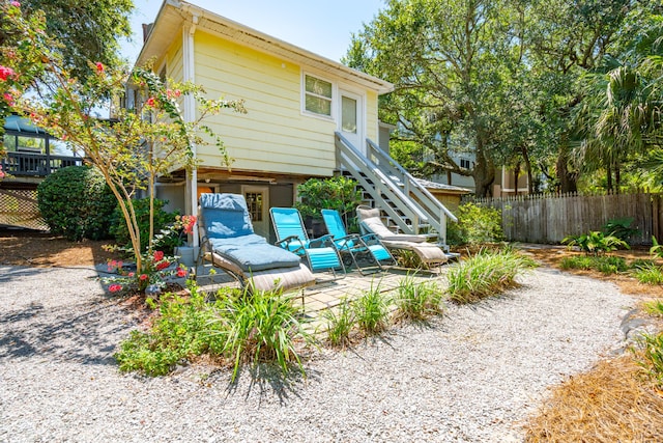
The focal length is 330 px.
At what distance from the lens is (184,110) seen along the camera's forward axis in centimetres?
645

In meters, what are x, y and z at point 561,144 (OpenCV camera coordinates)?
(7.92, -2.63, 11.44)

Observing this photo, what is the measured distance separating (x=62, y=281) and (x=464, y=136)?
1346 cm

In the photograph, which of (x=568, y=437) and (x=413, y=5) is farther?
(x=413, y=5)

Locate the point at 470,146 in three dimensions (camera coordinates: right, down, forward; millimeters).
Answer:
(6514, -3487, 15570)

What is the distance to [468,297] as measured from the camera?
424 centimetres

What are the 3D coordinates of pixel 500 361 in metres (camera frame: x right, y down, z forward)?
(1.36, 1.12, 2.67)

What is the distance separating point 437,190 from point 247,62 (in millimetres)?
7299

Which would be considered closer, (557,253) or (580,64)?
(557,253)

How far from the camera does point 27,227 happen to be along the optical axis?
12.2 metres

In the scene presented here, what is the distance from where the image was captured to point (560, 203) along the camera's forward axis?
1180cm

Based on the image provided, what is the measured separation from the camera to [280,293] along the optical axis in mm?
3180

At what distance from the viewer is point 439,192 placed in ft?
39.1

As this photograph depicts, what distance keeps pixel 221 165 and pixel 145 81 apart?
10.1ft

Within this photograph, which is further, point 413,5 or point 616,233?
point 413,5

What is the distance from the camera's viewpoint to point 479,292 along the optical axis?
438 centimetres

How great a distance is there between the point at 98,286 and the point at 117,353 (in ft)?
8.68

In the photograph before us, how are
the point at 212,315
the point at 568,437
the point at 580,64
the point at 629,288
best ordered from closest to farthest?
the point at 568,437 < the point at 212,315 < the point at 629,288 < the point at 580,64

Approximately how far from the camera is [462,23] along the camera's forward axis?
13.2 meters

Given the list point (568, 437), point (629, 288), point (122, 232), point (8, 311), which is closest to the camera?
point (568, 437)

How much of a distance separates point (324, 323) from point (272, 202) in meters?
8.55

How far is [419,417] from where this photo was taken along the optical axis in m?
1.96

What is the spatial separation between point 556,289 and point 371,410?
4.33 meters
